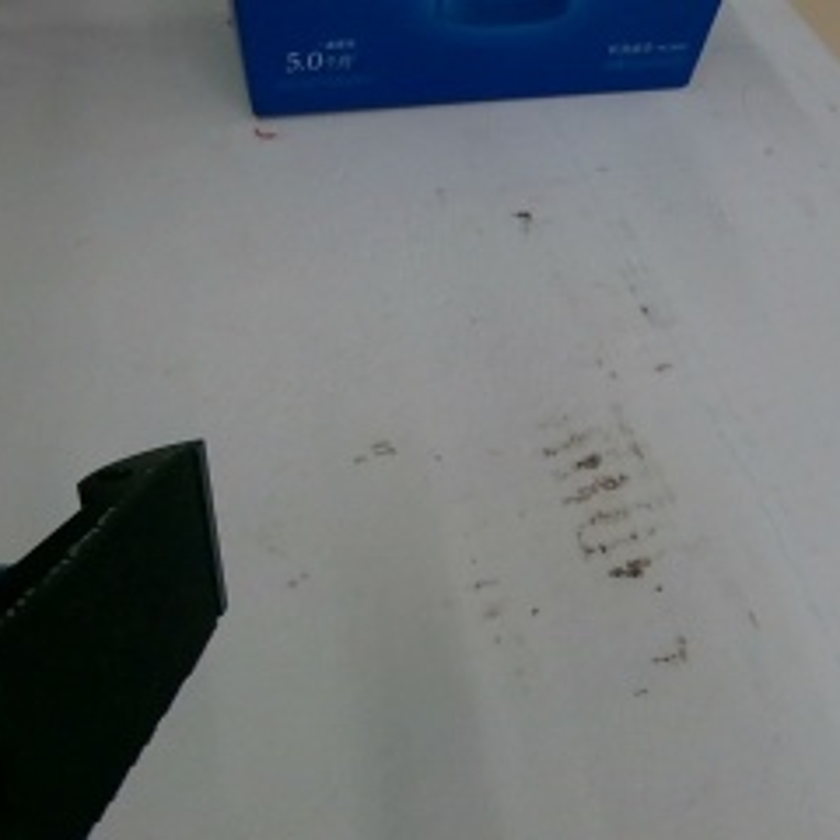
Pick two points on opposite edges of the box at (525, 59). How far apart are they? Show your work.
Real span ≈ 24.4 cm
Endpoints: (243, 59), (698, 59)
Span in pixels = 698 - 243 = 455 px
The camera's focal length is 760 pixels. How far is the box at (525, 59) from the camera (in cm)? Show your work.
Distance from the camera = focal length · real span / span in pixels = 760 · 24.4 / 455 = 40.8 cm
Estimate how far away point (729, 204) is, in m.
0.39
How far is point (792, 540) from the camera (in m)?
0.29
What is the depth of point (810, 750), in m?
0.25
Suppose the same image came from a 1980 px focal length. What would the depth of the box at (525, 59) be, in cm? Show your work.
Distance from the camera = focal length · real span / span in pixels = 1980 · 24.4 / 455 = 106.2 cm
